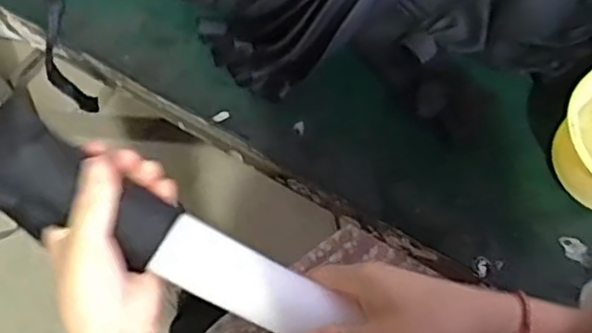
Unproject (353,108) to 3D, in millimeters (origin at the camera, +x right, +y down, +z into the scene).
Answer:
(62, -64, 709)

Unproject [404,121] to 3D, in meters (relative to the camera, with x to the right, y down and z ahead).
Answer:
(0.116, -0.048, 0.701)

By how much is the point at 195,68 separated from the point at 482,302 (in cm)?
42.4

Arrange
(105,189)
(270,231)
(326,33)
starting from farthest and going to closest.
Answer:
(270,231)
(326,33)
(105,189)

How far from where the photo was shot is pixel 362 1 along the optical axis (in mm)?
700

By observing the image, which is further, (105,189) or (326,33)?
(326,33)

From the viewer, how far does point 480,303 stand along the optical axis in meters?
0.439

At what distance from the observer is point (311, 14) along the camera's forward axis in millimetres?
689

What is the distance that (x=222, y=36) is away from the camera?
721mm

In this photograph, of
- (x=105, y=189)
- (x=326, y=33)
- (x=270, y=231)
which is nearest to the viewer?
(x=105, y=189)

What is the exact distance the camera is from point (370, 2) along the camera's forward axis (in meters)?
0.709

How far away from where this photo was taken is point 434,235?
67.3 centimetres

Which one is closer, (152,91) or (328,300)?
(328,300)

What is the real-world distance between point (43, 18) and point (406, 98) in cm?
42.2

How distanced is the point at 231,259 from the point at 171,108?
34.0 centimetres

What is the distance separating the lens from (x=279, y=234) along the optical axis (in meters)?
1.373

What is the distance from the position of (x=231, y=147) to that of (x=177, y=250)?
31.3 cm

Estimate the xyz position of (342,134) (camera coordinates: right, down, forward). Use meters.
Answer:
(0.050, -0.034, 0.706)

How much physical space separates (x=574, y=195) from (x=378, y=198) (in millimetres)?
198

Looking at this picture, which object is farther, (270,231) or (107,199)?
(270,231)

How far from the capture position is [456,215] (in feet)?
2.203

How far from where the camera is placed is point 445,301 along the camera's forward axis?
440 millimetres

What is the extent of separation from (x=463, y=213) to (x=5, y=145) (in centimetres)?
43.8
